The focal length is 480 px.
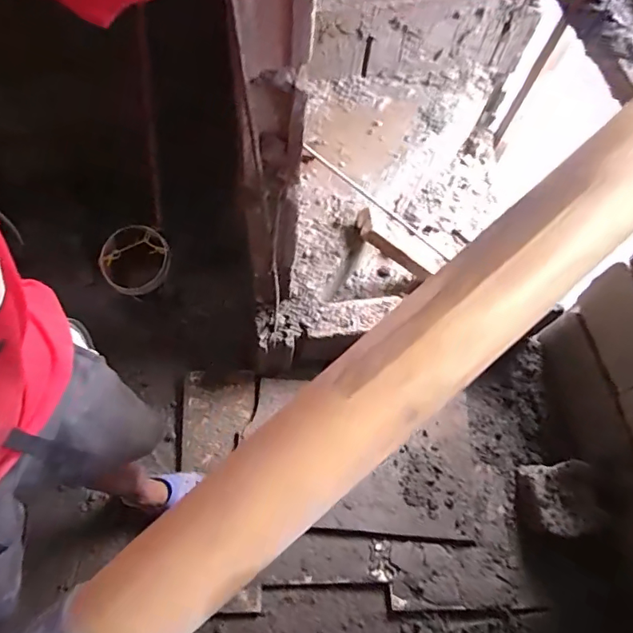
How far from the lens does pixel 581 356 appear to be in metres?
1.39

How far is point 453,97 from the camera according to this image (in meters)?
1.60

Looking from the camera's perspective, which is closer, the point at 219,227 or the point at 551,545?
the point at 551,545

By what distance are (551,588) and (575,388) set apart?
0.51 metres

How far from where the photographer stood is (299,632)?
1.13 meters

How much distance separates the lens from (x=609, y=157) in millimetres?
184

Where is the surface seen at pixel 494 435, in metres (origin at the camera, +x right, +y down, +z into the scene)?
(0.478, 0.333, 1.369)

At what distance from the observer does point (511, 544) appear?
1.25 meters

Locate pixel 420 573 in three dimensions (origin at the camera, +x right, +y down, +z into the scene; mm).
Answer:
(251, 640, 1185)

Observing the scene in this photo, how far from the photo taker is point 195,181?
1550 mm

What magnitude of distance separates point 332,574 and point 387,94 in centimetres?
139.2

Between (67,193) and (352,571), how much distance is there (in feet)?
4.58

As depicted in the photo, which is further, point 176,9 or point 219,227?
point 219,227

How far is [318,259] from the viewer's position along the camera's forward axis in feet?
4.25

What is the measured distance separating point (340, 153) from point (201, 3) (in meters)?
0.54

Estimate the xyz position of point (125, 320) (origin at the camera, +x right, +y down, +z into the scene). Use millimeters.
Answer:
(-613, 17, 1464)

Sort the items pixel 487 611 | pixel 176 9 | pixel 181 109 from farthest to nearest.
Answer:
1. pixel 181 109
2. pixel 176 9
3. pixel 487 611

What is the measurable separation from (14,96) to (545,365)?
5.659 feet

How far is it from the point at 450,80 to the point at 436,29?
166mm

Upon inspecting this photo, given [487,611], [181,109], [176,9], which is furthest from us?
[181,109]

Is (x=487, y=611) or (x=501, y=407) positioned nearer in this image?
(x=487, y=611)

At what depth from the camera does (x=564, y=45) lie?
1.57 meters

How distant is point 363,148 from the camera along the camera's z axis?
1486mm
